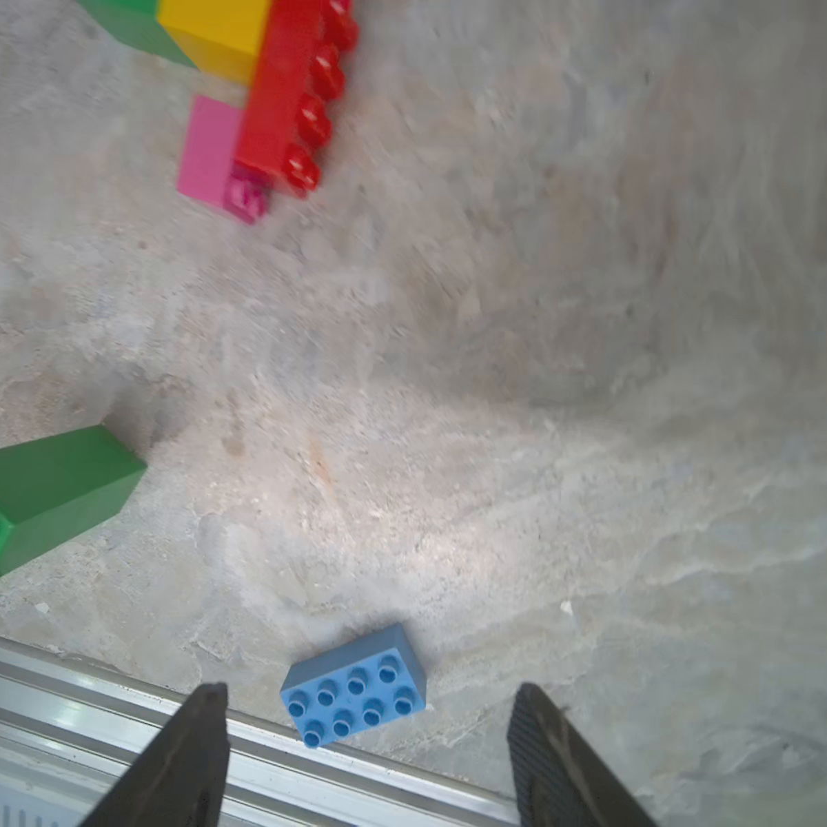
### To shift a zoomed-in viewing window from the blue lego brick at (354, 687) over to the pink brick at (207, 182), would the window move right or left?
left

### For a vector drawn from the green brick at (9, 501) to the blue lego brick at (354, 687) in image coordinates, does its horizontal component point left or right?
right

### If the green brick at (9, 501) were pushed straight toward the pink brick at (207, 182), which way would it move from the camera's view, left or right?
right

